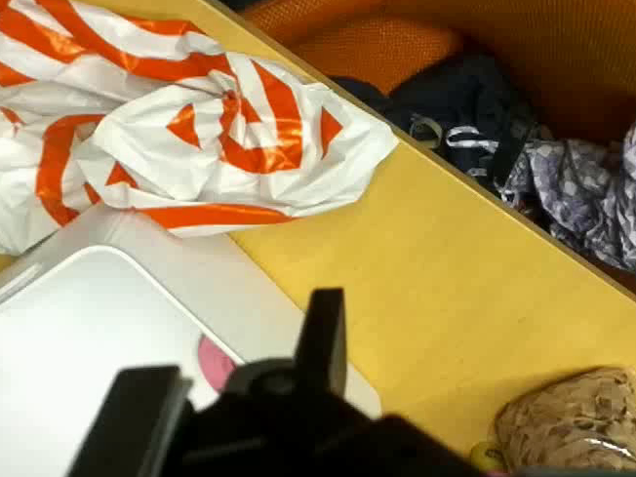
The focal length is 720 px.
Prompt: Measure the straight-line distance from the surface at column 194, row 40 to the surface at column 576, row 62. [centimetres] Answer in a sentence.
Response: The estimated distance from the surface at column 576, row 62 to the surface at column 194, row 40 is 36.9 cm.

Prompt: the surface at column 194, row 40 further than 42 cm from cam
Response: yes

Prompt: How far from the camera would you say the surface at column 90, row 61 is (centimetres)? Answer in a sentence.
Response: The distance between the lens and the surface at column 90, row 61 is 60.7 cm.

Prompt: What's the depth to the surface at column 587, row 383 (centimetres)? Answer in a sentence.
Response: From the viewpoint of this photo, the surface at column 587, row 383 is 75.0 cm away.

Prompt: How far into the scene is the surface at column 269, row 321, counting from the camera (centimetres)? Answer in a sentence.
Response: Seen from the camera, the surface at column 269, row 321 lies at a depth of 66.7 cm.

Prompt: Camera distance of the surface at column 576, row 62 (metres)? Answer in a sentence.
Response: The surface at column 576, row 62 has a depth from the camera of 0.695 m.

